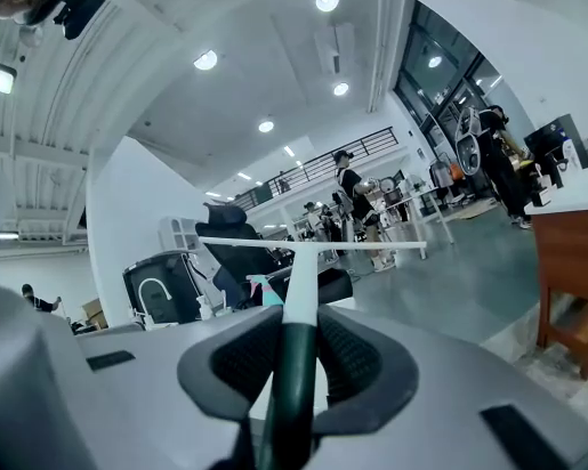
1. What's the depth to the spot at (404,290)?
4.4ft.
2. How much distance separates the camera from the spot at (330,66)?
10.6ft.
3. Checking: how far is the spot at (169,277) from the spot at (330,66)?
17.9ft.
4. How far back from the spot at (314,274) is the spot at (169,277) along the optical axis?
4.0ft.
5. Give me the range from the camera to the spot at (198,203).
12.0ft.
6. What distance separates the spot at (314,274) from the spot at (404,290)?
5.3ft.
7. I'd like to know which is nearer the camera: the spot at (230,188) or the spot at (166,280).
The spot at (166,280).
